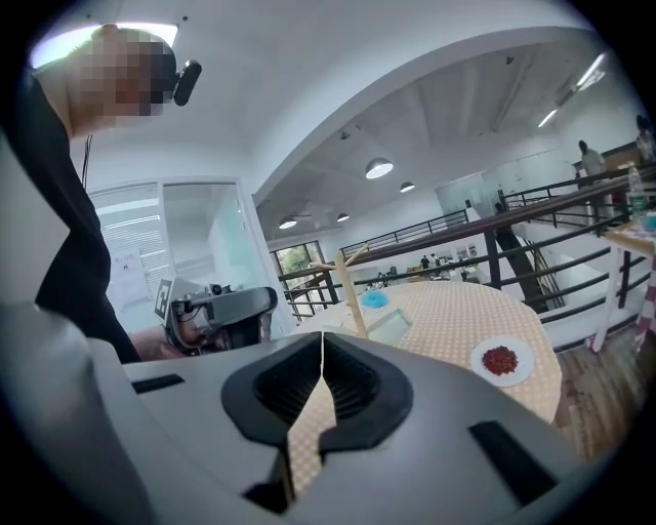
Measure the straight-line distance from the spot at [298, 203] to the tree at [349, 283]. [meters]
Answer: Straight line: 5.84 m.
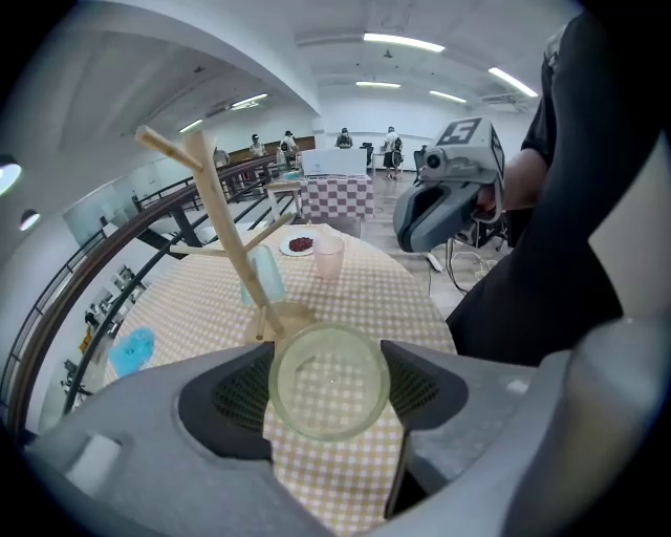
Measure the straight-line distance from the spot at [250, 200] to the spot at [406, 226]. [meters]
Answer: Straight line: 4.08 m.
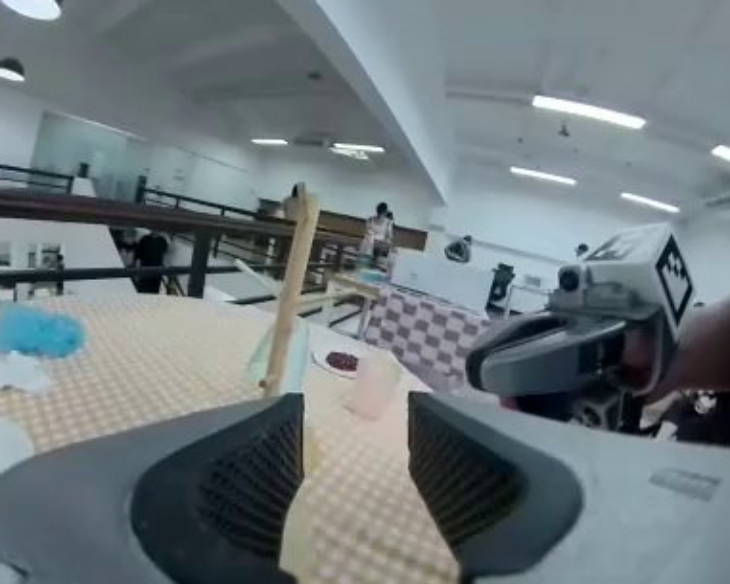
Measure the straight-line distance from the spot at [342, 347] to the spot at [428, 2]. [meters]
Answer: Straight line: 3.43 m.
